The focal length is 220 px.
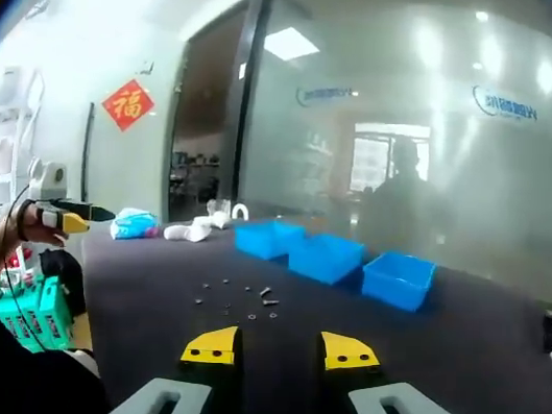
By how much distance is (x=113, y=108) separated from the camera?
122.8cm

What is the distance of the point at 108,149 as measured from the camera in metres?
1.28

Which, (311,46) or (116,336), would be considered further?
(311,46)

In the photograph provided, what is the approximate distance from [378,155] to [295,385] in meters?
0.63

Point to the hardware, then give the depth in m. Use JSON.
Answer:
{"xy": [247, 288], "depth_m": 0.343}

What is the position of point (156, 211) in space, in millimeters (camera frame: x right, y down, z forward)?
(-983, 15, 1628)

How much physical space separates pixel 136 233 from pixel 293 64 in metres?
0.86

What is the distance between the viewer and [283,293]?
338mm

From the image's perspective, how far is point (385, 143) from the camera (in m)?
0.59

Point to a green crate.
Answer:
(33, 310)

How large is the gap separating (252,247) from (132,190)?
4.785 feet

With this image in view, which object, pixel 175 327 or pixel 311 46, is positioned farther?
pixel 311 46

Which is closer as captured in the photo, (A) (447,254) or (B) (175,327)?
(B) (175,327)

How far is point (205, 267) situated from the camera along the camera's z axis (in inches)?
16.12

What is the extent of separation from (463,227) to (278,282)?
20.61 inches

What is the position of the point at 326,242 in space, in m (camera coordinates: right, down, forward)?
(0.125, 0.088, 0.539)

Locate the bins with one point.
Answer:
[327, 257]

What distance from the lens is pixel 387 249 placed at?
23.82 inches

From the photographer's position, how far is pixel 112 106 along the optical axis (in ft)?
3.99

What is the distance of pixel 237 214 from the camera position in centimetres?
98.7
